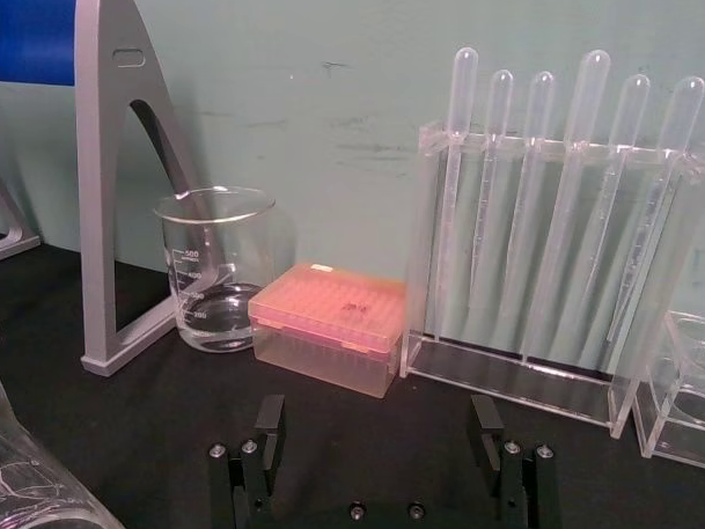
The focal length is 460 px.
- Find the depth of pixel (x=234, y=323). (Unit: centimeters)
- 37.0 cm
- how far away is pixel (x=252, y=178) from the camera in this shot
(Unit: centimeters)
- 41.9 cm
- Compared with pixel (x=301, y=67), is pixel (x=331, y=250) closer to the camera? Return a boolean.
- False
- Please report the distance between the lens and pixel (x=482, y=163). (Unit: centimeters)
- 33.2 cm
